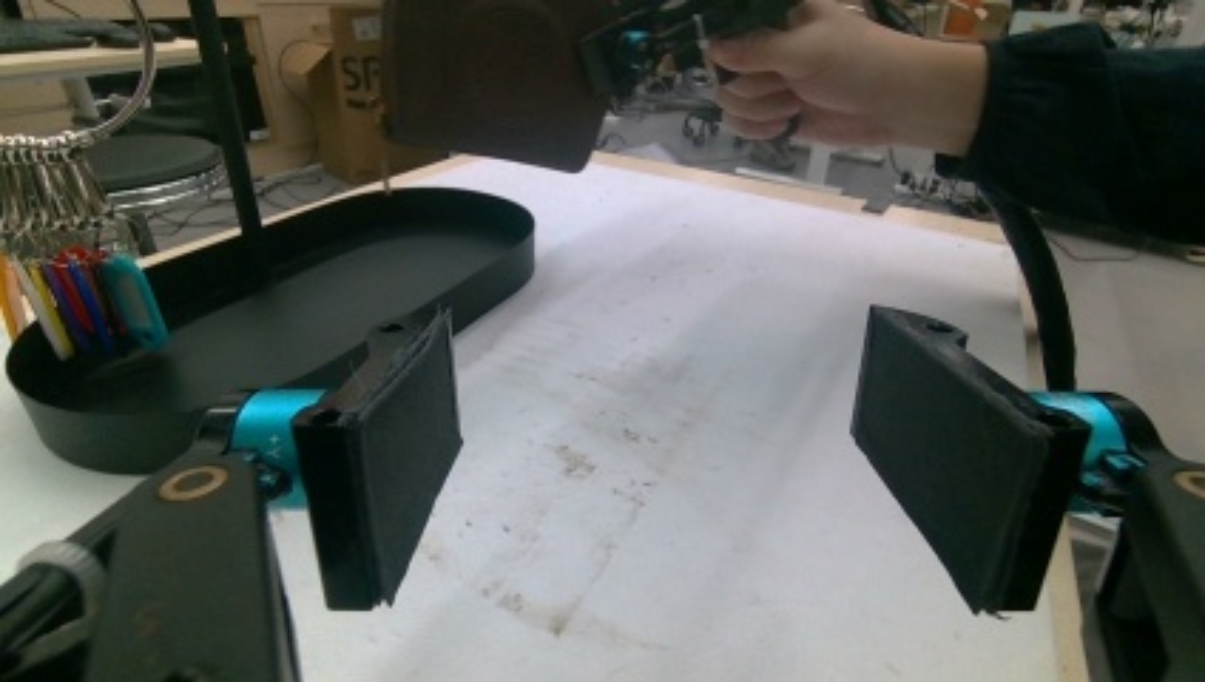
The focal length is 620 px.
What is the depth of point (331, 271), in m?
0.405
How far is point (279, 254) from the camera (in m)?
0.397
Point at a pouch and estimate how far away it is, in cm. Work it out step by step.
Location: (490, 75)
Edges: (382, 86), (592, 86)
Size in pixels = 592 − 382 = 210 px
Real size ≈ 9.3 cm
Distance from the camera = focal length × real size ÷ size in pixels = 620 × 9.3 ÷ 210 = 27.5 cm
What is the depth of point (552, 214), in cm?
52.0
